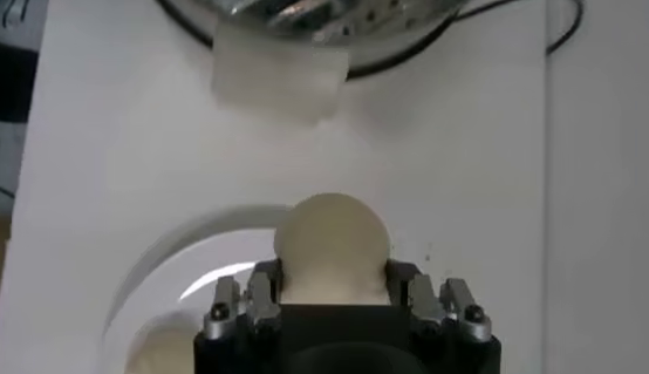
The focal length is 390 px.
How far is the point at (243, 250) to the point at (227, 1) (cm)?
23.0 centimetres

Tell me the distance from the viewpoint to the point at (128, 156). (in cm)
40.6 centimetres

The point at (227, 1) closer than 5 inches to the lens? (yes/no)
no

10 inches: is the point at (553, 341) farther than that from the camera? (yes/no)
yes

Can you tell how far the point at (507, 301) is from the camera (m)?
0.456 metres

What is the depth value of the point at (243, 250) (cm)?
39.4 centimetres

